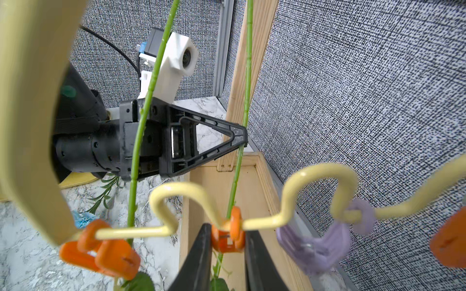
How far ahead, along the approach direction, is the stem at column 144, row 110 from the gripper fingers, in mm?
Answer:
61 millimeters
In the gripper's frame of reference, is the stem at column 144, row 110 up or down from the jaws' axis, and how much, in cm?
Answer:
up 5.2 centimeters
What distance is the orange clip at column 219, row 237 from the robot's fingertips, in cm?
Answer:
1.1 centimeters
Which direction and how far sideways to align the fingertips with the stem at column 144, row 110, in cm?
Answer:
left 6.6 centimeters
